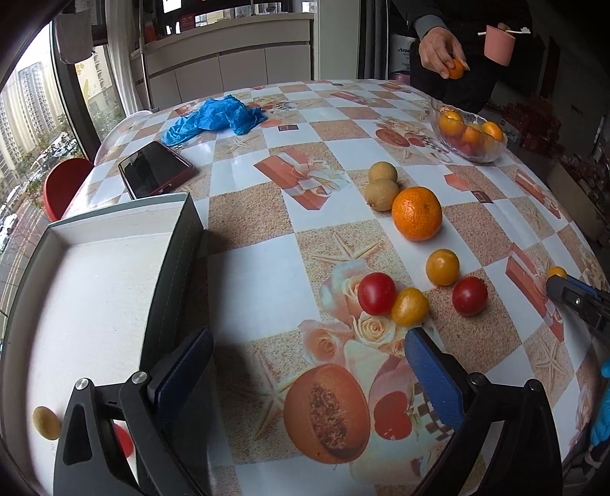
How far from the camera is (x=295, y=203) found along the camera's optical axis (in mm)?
180

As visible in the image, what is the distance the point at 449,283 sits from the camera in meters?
0.129

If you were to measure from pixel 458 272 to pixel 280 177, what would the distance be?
0.536ft

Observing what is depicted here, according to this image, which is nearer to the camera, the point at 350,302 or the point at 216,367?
the point at 216,367

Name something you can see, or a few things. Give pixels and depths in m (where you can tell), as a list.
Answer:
- red chair (63, 187)
- phone (156, 174): 0.210 m
- white-lined box (95, 290)
- red tomato (124, 441)
- longan (46, 422)

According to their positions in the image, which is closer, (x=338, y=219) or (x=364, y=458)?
(x=364, y=458)

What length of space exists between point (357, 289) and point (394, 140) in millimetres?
220

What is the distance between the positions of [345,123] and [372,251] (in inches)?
8.73

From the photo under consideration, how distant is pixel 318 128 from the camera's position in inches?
10.58

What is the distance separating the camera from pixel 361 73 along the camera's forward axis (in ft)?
3.729

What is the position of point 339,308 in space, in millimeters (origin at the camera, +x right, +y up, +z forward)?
(18, -27, 129)

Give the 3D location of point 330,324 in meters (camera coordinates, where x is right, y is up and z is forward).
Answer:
(0.012, -0.034, 0.124)

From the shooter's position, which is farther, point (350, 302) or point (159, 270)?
point (350, 302)

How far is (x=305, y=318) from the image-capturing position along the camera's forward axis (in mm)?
126

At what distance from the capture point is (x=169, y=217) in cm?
15.0

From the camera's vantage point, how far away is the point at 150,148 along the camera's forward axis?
0.253 meters

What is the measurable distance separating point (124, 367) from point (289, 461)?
109mm

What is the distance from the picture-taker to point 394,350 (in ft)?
0.375
